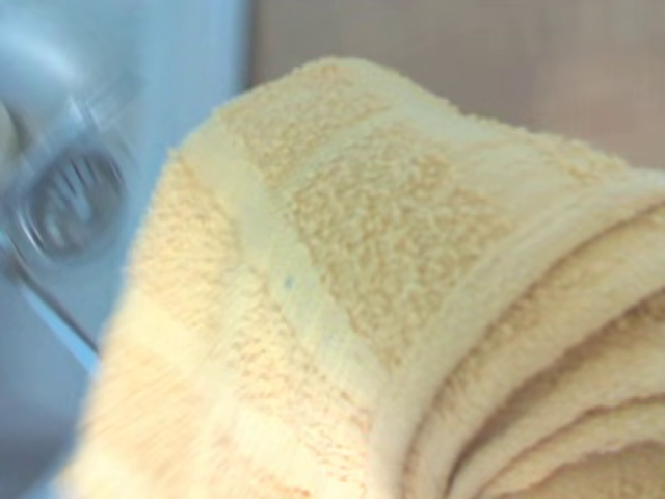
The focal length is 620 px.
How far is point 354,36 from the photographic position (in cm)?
23.4

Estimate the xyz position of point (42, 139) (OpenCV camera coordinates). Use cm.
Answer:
(-12.2, -4.6, 25.7)

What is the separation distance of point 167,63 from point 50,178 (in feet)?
0.216

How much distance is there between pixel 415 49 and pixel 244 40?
68 mm

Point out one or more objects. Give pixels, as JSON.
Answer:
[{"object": "towel", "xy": [363, 301]}]

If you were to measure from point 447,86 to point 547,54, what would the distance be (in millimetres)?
35

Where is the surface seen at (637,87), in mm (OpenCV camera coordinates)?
(98, -54, 207)

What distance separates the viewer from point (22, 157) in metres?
0.258

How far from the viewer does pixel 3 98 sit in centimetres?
26.6

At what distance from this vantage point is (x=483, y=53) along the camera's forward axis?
0.221 metres

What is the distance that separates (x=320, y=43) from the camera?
0.238 meters

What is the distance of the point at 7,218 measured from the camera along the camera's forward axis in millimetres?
254

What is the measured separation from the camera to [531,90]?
21.6 cm

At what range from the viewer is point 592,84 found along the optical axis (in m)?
0.211
